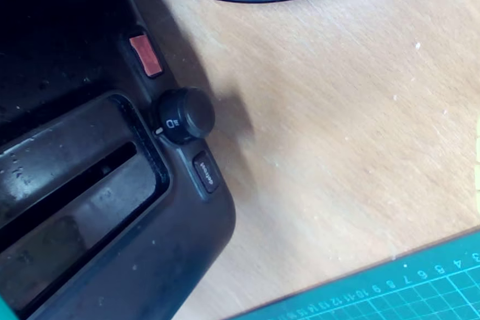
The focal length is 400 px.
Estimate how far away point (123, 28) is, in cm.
25.1
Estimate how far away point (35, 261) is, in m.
0.185
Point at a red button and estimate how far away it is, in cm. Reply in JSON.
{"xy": [146, 55], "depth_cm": 26.1}
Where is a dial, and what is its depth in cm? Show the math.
Pixel: (185, 116)
Endpoints: (160, 122), (213, 107)
Size in the image = sqrt((213 - 160)^2 + (122 - 107)^2) = 55 px
Actual size ≈ 3.7 cm
Distance = focal length * actual size / size in the image = 400 * 3.7 / 55 = 26.9 cm
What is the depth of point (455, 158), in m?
0.269
